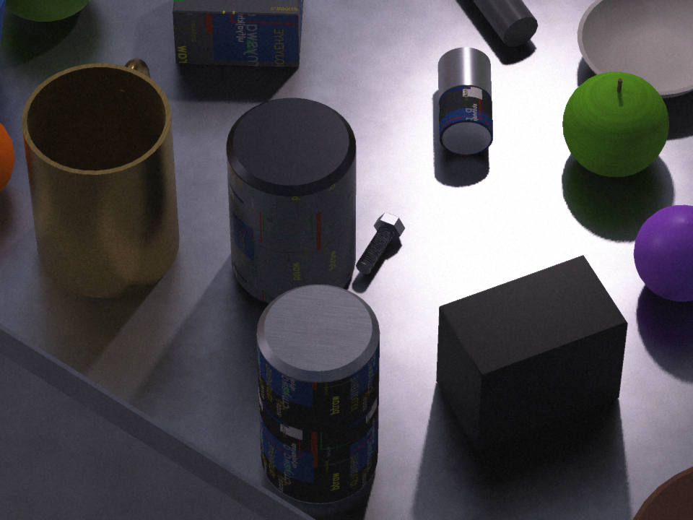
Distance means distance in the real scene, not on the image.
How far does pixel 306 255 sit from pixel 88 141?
0.521ft

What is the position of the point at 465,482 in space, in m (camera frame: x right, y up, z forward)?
(0.067, -0.125, 1.694)

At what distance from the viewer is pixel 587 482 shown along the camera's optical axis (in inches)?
66.71

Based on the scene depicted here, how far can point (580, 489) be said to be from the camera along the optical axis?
1691 millimetres

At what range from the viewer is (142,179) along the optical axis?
170.9cm

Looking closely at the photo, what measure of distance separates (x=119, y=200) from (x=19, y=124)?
17.6 cm

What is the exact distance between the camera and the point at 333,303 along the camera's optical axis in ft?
5.313

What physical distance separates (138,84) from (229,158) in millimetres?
80

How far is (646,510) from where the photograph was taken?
1.656m

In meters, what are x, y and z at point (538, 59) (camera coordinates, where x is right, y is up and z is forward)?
(0.121, 0.126, 1.899)

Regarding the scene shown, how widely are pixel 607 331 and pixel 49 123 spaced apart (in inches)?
13.82

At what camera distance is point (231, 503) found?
2.627m

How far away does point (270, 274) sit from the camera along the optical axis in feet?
5.731

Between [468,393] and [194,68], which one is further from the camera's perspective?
[194,68]

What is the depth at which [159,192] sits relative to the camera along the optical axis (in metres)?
1.732

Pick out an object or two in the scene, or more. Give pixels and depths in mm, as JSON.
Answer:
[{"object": "can", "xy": [291, 197], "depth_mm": 1690}, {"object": "bolt", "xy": [379, 243], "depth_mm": 1789}]

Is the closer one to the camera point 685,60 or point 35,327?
point 35,327

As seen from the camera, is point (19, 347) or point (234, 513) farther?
point (234, 513)
